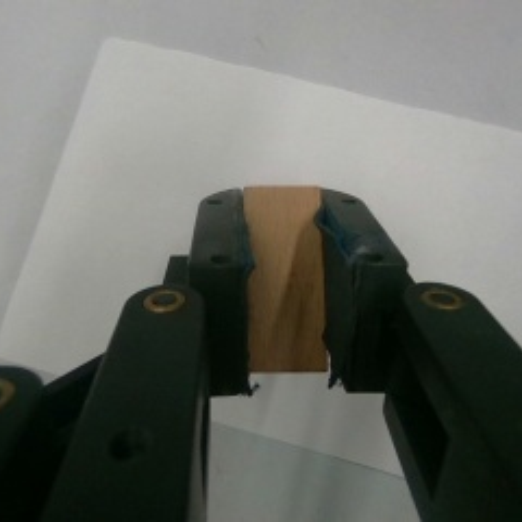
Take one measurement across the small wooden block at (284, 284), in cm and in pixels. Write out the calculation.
Physical size ≈ 3.9 cm
Opposite edges: (282, 187), (287, 370)
Size in the image = √((287 − 282)² + (370 − 187)²) = 183 px
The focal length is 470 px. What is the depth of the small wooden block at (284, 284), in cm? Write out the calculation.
Distance = focal length × physical size ÷ size in the image = 470 × 3.9 ÷ 183 = 10.0 cm
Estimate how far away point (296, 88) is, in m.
0.143
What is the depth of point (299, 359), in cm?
10.0
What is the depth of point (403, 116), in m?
0.141
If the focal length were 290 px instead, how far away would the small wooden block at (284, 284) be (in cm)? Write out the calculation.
Distance = focal length × physical size ÷ size in the image = 290 × 3.9 ÷ 183 = 6.2 cm
